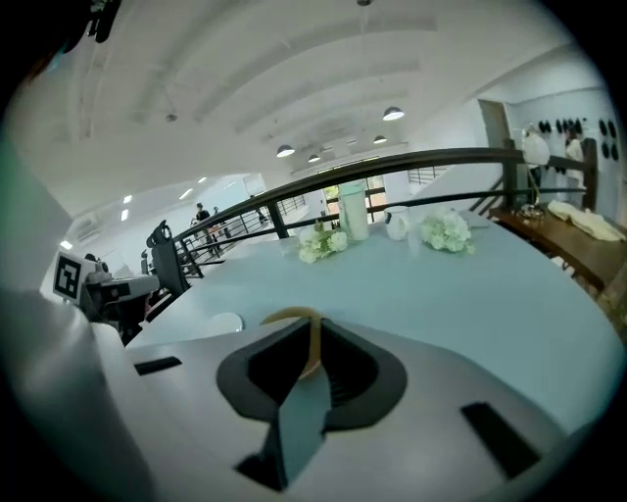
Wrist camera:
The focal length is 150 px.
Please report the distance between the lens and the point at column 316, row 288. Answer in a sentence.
I'd say 33.1 cm.
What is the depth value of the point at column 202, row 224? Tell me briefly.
109.7 cm, roughly.
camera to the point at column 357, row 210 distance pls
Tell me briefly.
Somewhere near 45.5 cm.
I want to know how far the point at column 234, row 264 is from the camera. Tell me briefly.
Roughly 64.0 cm from the viewpoint.
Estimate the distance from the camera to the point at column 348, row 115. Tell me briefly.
Around 387.5 cm.
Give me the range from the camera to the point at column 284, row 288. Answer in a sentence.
It's roughly 36.6 cm from the lens.
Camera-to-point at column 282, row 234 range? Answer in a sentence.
Its depth is about 91.7 cm.
